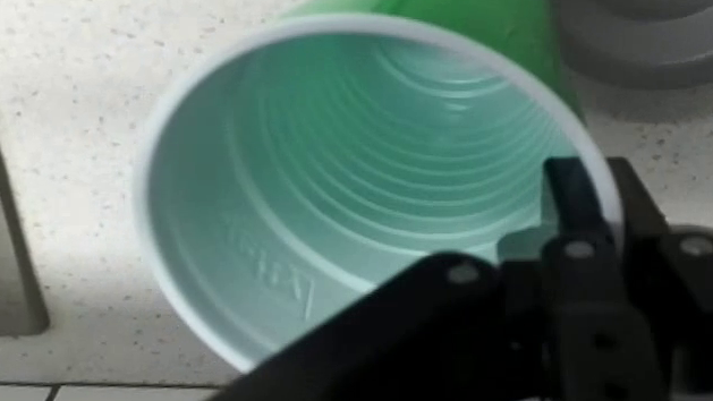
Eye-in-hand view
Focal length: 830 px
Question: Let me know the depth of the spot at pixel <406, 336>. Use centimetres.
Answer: ~10.6 centimetres

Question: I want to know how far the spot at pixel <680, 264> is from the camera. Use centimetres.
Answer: ~11.9 centimetres

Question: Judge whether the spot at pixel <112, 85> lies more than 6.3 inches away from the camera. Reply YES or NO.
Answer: YES

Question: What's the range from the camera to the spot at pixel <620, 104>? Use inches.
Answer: ~12.2 inches

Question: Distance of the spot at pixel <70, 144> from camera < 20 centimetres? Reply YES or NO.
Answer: NO

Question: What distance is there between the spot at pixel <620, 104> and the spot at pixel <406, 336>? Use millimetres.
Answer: ~231 millimetres

